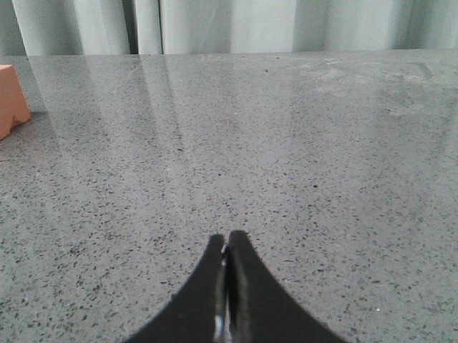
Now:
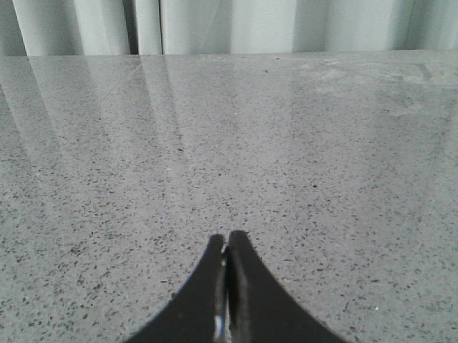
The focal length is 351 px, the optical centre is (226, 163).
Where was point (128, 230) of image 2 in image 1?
[128, 230]
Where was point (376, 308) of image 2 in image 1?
[377, 309]
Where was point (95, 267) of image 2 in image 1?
[95, 268]
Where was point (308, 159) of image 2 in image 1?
[309, 159]
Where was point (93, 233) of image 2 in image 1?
[92, 233]
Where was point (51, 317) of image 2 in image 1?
[51, 318]
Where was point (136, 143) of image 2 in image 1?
[136, 143]
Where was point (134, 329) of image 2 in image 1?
[134, 331]
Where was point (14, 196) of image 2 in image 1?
[13, 196]
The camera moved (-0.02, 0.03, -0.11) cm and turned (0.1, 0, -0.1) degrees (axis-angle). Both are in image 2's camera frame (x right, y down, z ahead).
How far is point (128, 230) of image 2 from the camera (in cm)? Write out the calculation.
Same point in image 1: (128, 230)
Lens distortion: small
Corrected for the turn = (128, 230) rotated by (-0.1, 0, 0.1) degrees = (128, 230)
Parallax in x = 128 - 128 = 0 px, too small to triangulate
Depth: about 23.4 cm
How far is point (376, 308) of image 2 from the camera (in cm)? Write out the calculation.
Same point in image 1: (377, 309)
Lens distortion: small
Corrected for the turn = (377, 309) rotated by (-0.1, 0, 0.1) degrees = (377, 310)
Parallax in y = 310 - 308 = 2 px, too small to triangulate
Depth: about 17.8 cm
